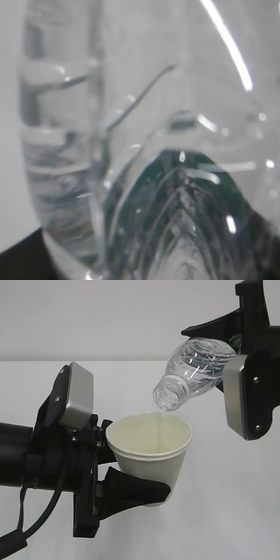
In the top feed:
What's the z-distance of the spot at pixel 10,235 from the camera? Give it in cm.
41.4 cm
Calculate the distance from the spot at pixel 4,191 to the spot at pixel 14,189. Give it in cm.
1.8 cm
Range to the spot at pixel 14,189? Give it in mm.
411 mm
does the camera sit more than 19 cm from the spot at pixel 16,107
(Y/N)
Y
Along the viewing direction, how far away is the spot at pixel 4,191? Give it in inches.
15.5 in
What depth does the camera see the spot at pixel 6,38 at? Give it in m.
0.367 m
